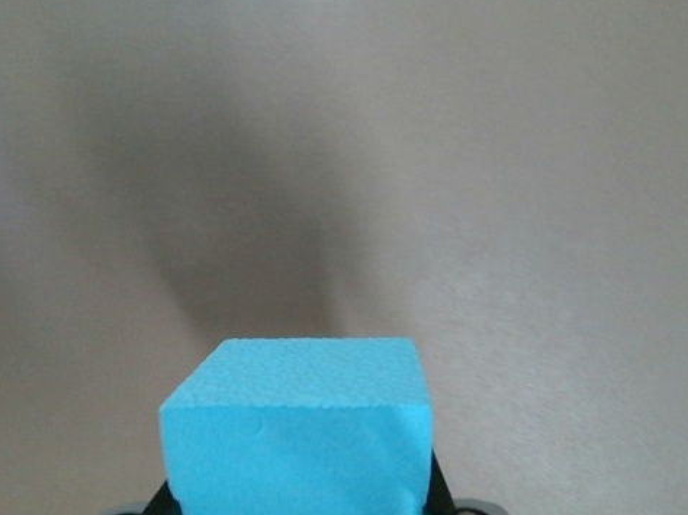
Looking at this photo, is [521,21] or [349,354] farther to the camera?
[521,21]

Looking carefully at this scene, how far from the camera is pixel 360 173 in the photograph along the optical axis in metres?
0.27

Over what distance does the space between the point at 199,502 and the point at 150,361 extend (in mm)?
171

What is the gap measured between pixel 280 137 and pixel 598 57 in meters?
0.15

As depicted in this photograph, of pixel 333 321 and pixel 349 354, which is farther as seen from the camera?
pixel 333 321

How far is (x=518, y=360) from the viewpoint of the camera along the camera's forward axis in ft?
0.88

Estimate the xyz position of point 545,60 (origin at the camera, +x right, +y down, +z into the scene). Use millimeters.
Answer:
(95, -93, 263)

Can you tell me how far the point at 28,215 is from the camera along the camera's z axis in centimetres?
27.6

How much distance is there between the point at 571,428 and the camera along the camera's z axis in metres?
0.27

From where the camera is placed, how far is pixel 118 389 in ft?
0.91

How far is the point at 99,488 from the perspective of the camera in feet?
0.92

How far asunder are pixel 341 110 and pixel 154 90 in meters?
0.09

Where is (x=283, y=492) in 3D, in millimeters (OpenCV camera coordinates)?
(-13, 49, 117)

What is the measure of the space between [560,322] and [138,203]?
212 millimetres

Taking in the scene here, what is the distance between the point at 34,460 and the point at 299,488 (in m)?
0.23

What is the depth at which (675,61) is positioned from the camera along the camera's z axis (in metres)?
0.26

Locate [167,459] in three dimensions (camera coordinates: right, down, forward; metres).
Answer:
(-0.038, 0.043, 0.119)

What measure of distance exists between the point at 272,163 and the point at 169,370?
0.11 metres

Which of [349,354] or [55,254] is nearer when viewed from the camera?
[349,354]

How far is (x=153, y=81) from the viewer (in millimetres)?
272

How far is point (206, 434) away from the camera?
0.382ft
